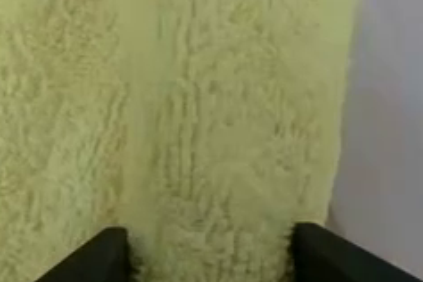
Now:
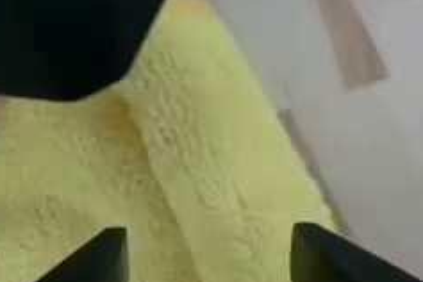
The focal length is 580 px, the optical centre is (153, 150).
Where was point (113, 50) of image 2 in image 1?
moved
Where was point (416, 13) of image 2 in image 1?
out of view
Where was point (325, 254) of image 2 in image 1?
on the gripper
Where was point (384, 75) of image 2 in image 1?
out of view
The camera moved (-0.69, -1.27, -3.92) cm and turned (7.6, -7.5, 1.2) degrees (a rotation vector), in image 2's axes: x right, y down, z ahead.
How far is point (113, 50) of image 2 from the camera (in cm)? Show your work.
Match in image 1: it moved, so can't triangulate
Estimated depth ≈ 6.5 cm
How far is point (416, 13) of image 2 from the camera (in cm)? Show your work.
Match in image 1: out of view, so can't triangulate
Estimated depth ≈ 18.9 cm
